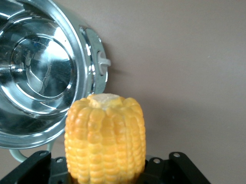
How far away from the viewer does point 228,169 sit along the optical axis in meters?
0.37

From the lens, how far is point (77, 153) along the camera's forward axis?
0.08m

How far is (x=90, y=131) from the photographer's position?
0.07 m

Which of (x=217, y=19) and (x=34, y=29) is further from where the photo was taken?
(x=217, y=19)

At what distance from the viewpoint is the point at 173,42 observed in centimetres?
31.4

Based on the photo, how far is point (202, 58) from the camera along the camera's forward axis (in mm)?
317

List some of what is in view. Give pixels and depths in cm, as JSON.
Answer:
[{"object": "pot", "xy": [42, 72], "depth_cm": 30.6}, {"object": "corn", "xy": [105, 140], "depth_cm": 7.5}]

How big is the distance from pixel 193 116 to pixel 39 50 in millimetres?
363

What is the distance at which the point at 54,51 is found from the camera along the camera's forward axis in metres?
0.29

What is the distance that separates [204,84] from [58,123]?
0.31 m

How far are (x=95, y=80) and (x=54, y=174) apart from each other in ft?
0.49

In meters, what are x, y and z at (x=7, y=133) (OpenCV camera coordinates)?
(-0.209, 0.073, 0.263)

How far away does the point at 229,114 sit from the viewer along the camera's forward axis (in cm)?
33.9

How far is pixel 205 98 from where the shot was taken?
33.4 centimetres

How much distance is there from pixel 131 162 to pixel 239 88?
35.4 cm

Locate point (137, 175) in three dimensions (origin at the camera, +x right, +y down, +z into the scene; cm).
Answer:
(0.8, 5.0, 8.9)

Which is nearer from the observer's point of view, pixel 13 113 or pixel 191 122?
pixel 13 113

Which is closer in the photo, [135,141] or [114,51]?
[135,141]
